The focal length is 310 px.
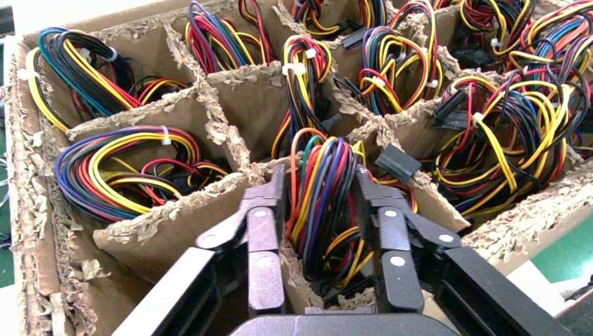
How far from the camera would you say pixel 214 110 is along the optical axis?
0.649 ft

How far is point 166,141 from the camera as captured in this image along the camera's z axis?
0.673 ft

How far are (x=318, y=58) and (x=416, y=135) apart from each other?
0.288ft

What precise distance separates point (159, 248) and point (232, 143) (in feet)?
0.245

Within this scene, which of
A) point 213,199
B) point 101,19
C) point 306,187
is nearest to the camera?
point 306,187

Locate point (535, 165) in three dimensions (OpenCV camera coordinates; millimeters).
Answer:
(139, -3, 178)

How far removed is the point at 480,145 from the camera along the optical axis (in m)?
0.220

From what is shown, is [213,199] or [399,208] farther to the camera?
[213,199]

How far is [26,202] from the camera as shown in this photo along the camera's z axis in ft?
0.458

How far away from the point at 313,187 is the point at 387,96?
0.357ft

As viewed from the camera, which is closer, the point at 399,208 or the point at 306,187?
the point at 399,208

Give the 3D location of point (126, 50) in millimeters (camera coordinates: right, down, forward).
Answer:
(-134, -94, 236)

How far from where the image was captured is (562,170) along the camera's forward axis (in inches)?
7.12

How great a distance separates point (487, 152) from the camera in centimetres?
22.1

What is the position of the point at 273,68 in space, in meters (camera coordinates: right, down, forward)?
(-0.019, -0.077, 0.228)

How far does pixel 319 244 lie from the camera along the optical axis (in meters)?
0.153

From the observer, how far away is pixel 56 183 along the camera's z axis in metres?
0.158

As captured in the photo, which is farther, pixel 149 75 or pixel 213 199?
pixel 149 75

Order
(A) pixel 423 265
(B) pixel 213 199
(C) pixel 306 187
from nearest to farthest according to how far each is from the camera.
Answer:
(A) pixel 423 265
(C) pixel 306 187
(B) pixel 213 199

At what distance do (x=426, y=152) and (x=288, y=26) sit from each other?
0.502 ft

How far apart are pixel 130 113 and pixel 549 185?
10.20 inches

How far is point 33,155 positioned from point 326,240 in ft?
0.516

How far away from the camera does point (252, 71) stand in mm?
221
